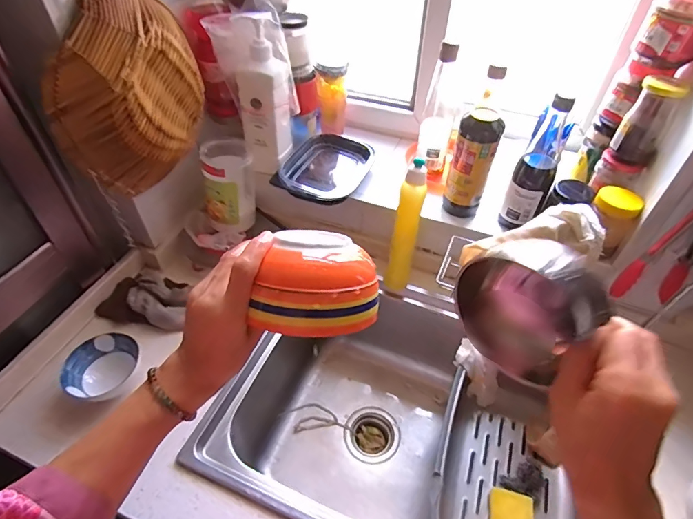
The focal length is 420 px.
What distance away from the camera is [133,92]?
61.0cm

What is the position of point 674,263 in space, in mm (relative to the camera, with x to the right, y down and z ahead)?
(512, 7, 648)

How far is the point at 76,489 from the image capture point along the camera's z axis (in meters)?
0.307

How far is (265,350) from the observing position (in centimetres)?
73.1

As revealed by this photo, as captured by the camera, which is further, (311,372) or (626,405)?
(311,372)

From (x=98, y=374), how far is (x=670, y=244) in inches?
36.64

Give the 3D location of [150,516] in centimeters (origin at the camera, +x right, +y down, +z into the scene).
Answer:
(-26.0, 34.2, 55.2)

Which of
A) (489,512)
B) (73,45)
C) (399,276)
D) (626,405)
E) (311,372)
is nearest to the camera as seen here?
(626,405)

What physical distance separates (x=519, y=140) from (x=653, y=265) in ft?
1.076

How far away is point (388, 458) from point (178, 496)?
39.6 cm

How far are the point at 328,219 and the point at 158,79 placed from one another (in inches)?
16.40

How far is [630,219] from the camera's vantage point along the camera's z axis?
25.98 inches

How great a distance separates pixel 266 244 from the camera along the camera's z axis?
342 millimetres

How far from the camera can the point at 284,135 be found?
32.72 inches

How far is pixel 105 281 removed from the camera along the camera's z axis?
2.576ft

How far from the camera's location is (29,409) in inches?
26.74

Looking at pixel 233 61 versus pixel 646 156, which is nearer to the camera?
pixel 646 156

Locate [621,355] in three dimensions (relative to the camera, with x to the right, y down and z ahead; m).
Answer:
(0.176, 0.061, 0.266)

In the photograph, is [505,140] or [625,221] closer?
[625,221]

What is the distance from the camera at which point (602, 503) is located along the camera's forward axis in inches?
10.53

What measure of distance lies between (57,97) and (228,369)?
19.13 inches

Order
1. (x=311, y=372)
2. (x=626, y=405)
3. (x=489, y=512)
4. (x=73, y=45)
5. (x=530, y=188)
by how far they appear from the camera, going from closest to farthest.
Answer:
(x=626, y=405) < (x=73, y=45) < (x=489, y=512) < (x=530, y=188) < (x=311, y=372)

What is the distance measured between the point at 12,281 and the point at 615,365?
78.7 cm
